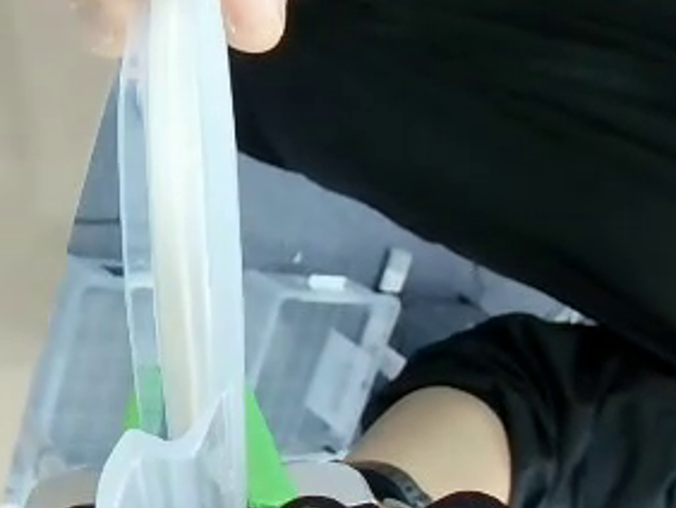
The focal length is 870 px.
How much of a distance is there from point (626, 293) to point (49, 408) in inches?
54.89

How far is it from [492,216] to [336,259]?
4.814 feet

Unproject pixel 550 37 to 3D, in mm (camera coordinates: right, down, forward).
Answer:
(115, -113, 447)

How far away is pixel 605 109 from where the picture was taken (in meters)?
0.44

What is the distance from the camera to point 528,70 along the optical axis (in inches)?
18.08

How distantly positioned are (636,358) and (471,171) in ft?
0.47

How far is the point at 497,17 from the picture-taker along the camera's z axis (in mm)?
463

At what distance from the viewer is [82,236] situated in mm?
1572

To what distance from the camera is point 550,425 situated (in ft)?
1.46

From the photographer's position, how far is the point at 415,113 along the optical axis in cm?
51.6

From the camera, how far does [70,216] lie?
1.855ft

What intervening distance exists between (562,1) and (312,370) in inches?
63.84

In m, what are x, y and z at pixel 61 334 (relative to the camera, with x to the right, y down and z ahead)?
(-0.511, 0.153, 1.569)

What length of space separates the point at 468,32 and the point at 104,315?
4.173ft

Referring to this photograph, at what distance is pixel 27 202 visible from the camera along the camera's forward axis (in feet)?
1.78

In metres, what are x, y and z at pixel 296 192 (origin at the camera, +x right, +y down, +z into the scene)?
(-0.086, -0.127, 1.830)

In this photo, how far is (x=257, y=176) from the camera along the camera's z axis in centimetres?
175.3
